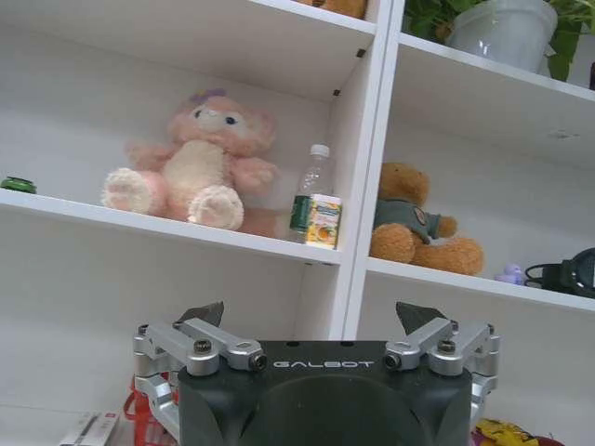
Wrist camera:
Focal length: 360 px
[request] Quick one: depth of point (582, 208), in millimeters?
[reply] 858 millimeters.
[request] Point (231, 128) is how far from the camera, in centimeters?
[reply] 62.0 centimeters.
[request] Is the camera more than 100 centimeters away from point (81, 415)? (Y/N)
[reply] N.
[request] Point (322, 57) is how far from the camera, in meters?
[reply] 0.615 meters.
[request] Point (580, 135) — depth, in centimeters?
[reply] 71.9 centimeters.
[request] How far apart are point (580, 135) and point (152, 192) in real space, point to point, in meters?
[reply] 0.811 meters.
